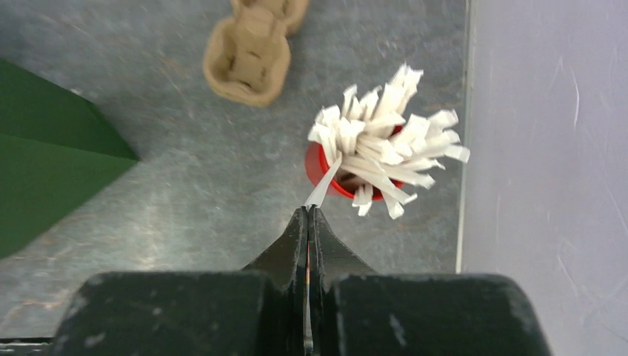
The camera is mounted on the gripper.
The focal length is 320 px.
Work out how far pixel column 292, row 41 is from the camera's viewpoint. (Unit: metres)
~0.503 m
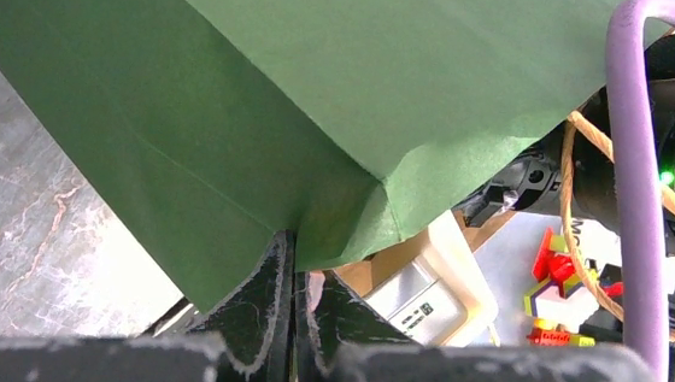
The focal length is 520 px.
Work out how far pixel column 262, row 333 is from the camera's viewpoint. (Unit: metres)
~0.077 m
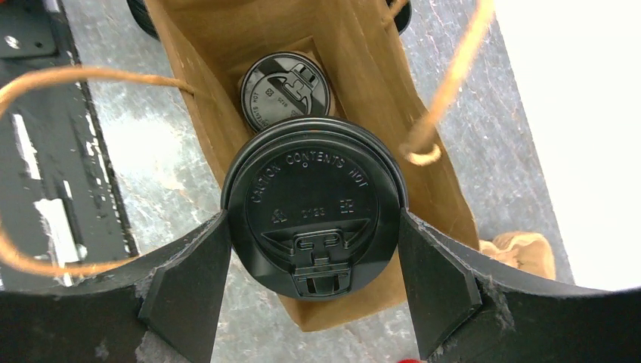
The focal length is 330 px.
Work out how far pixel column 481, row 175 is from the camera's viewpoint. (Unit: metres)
~0.576 m
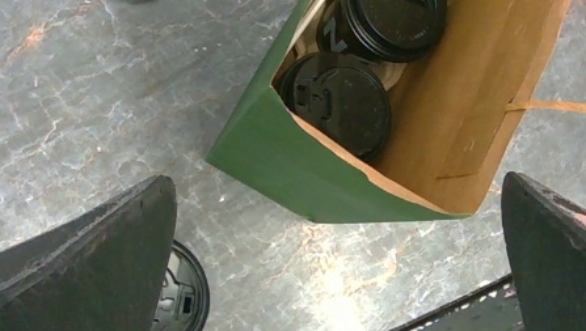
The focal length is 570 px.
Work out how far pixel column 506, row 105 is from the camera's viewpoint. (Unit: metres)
~0.273 m
